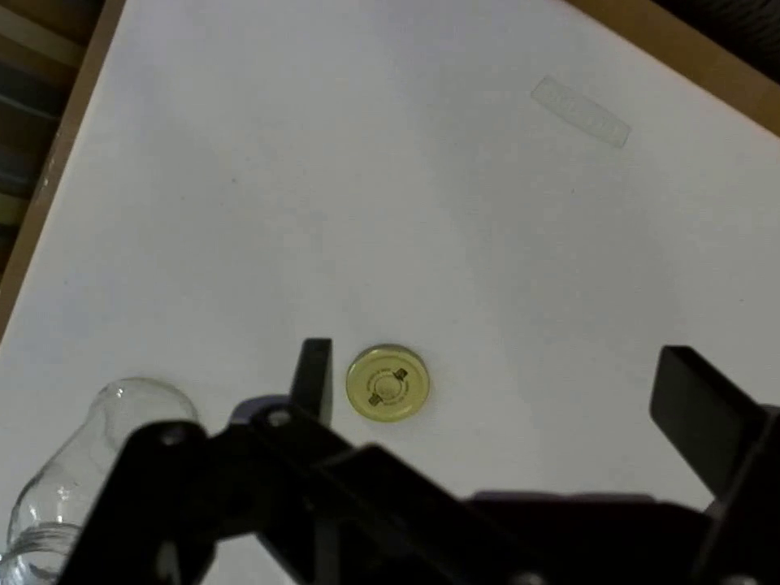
**Question:** Point to a jar, then give the depth in centimeters.
**Answer:** (67, 478), 34 cm

**Question:** Do you have the lid in sight? Return a boolean.
**Answer:** True

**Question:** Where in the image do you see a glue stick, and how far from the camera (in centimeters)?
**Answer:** I can't spot any glue stick.

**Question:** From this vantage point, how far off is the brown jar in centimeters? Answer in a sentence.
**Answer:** This photo doesn't show any brown jar.

